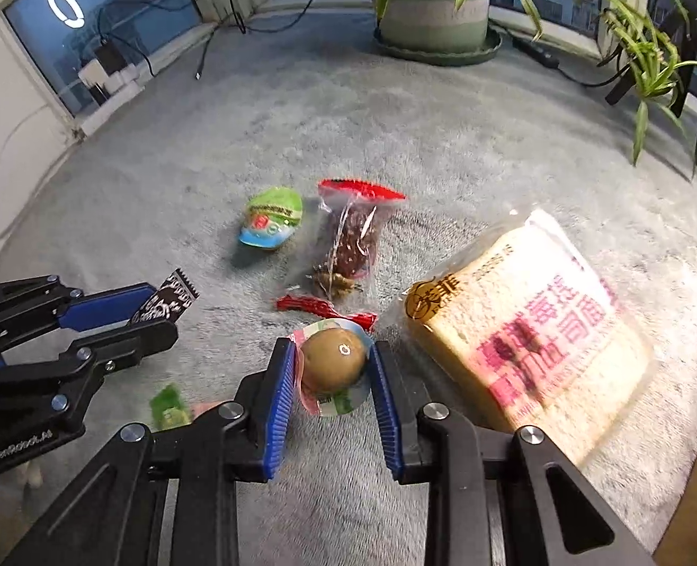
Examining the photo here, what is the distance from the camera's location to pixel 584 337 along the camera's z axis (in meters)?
0.108

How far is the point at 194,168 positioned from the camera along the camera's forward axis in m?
0.260

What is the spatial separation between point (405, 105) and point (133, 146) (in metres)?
0.321

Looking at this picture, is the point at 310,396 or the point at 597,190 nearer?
the point at 310,396

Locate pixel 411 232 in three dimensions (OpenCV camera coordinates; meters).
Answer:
(0.037, -0.029, 0.189)

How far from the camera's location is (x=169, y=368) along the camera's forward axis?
175 millimetres

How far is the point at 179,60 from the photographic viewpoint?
1.478 ft

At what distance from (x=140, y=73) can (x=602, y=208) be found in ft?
2.252

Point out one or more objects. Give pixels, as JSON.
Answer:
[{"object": "windows", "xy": [104, 21]}]

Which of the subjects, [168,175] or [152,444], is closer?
[152,444]

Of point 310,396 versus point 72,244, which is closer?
point 310,396

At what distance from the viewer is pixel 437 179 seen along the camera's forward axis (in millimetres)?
205

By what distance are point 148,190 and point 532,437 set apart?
33.0cm

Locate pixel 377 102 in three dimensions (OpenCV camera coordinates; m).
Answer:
(0.028, -0.158, 0.256)

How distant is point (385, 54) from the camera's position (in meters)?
0.300

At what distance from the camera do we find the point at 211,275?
0.659 ft

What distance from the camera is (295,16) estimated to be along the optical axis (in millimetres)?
436

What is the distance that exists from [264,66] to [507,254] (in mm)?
375
